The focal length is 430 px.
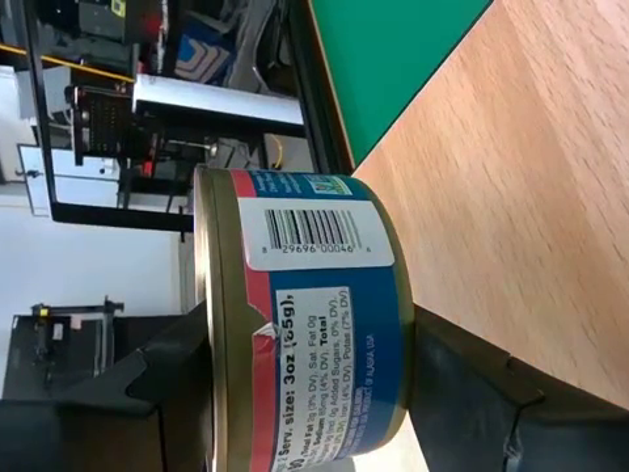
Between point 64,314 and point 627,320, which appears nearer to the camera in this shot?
point 627,320

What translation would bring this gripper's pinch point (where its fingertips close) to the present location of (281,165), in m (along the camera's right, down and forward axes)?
(-0.202, -0.430, 2.379)

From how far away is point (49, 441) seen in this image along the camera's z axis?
0.034 meters

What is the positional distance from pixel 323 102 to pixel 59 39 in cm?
348.1

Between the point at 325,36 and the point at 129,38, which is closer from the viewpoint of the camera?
the point at 325,36

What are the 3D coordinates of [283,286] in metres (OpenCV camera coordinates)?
(-0.006, 0.010, 0.083)

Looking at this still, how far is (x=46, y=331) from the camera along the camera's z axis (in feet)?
7.600

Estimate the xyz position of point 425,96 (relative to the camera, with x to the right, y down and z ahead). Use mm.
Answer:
(40, -52, 162)

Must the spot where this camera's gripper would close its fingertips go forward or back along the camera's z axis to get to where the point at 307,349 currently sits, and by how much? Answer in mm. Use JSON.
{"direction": "back", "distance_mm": 27}

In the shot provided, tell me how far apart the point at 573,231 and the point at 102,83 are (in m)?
2.117

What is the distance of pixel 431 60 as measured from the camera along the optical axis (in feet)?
0.746

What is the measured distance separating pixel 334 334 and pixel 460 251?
7.3 cm

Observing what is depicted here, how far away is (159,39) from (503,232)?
2019 millimetres

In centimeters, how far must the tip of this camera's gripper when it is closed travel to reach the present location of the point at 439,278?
5.8

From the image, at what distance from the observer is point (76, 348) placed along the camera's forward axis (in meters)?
2.385

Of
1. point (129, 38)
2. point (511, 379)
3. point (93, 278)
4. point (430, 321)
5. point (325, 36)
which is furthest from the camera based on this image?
point (93, 278)

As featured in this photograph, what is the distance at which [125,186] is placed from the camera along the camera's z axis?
348.8cm

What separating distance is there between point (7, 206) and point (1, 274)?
2.112 feet

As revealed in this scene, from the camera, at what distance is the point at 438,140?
15.4 centimetres

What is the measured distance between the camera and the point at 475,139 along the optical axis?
139 mm

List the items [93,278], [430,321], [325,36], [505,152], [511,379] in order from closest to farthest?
[511,379] → [430,321] → [505,152] → [325,36] → [93,278]

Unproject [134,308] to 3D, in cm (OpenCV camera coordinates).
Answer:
(-160.2, 64.6, 362.9)

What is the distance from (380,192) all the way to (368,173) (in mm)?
13

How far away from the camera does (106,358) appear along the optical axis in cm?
243.8

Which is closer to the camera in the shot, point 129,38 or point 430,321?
point 430,321

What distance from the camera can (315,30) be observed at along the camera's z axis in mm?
351

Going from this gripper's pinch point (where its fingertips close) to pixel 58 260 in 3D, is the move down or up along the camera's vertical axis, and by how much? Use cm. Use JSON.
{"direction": "down", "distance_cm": 19.0}
